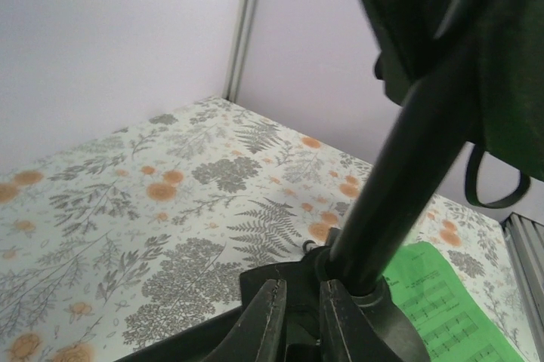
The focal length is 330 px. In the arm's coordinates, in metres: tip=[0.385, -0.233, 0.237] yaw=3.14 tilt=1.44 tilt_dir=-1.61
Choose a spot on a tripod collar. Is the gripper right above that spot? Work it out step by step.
Tripod collar: pixel (369, 302)
Going straight down, the gripper lands at: (294, 318)
Error right in the image ≈ 0.025 m
Error up in the image ≈ 0.009 m
Image right, in the arm's axes = (cos(yaw), sin(yaw)) = (cos(3.14), sin(3.14)) = (-1.000, 0.002)
Image up, in the arm's axes = (-sin(yaw), cos(yaw)) = (-0.002, -1.000)
Move = error right · image right + error up · image up = 0.025 · (-1.000, 0.002) + 0.009 · (-0.002, -1.000) = (-0.025, -0.009) m
New position = tip + move = (0.385, -0.233) + (-0.025, -0.009) = (0.360, -0.242) m
Length of the move = √((-0.025)² + (-0.009)²) = 0.027 m
Lined up (within 0.02 m)? 0.027 ≥ 0.02, so no
